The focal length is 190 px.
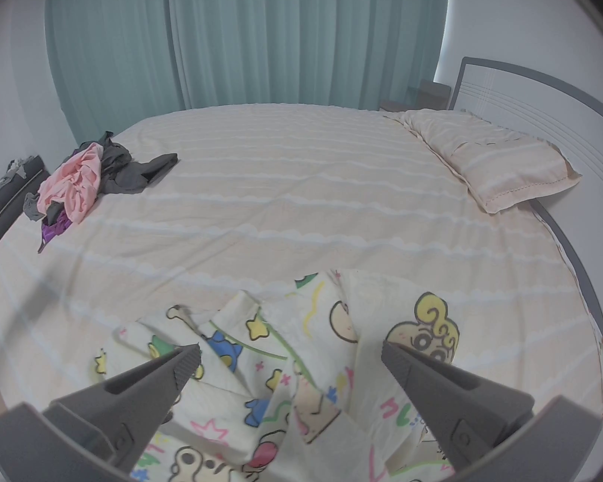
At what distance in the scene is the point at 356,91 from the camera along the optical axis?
3.632ft

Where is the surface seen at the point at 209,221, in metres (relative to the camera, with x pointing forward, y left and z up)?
(0.256, 0.130, 0.029)

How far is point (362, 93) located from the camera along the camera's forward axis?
1134 millimetres

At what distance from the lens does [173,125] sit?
69.7cm

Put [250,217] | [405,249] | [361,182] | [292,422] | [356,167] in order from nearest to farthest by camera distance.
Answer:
[292,422]
[405,249]
[250,217]
[361,182]
[356,167]

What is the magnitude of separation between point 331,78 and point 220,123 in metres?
0.889

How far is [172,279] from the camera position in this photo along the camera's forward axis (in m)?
0.190

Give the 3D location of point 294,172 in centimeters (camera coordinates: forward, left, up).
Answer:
(35.7, 1.3, 13.0)

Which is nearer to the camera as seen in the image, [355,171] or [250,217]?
[250,217]

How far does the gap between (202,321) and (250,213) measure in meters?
0.163

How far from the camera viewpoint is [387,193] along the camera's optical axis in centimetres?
32.4

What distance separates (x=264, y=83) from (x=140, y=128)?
0.831 metres

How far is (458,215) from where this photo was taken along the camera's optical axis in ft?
0.988

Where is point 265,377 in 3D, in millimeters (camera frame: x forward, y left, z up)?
(126, 26, -104)

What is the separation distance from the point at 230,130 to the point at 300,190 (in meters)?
0.447

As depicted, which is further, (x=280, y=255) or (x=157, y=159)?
(x=157, y=159)

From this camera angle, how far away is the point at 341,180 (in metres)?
0.343

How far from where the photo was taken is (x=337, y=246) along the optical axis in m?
0.234

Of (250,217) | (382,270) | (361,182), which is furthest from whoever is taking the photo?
(361,182)

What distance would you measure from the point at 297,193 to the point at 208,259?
0.170 metres

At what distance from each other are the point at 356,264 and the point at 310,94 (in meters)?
1.369

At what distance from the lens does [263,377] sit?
0.126 meters
